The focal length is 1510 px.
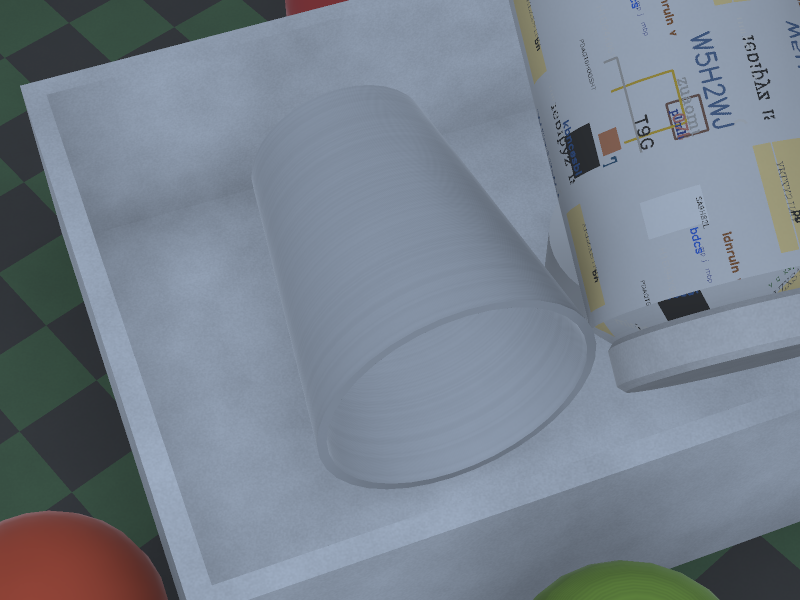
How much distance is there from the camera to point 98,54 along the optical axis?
604mm

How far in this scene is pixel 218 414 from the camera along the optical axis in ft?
1.63

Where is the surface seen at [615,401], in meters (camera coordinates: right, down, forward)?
(0.072, 0.034, 0.500)

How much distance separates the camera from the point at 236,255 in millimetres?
538

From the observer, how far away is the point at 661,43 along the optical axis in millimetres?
412

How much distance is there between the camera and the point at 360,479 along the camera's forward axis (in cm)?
46.2

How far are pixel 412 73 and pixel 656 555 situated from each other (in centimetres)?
19.5

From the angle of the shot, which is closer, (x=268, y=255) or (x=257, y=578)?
(x=257, y=578)

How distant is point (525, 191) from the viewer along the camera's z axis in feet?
1.82

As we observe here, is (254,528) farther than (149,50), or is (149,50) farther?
(149,50)

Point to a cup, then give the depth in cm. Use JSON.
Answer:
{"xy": [398, 274], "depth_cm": 42.5}

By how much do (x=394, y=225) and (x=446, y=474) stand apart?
0.295 ft

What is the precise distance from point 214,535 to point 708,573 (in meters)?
0.15

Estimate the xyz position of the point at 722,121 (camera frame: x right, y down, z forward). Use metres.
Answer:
(0.087, -0.048, 0.407)

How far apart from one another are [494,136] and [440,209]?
0.14 metres

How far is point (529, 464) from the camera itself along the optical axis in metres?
0.48

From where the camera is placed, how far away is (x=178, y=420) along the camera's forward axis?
0.50 metres

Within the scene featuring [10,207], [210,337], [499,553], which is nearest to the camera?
[499,553]
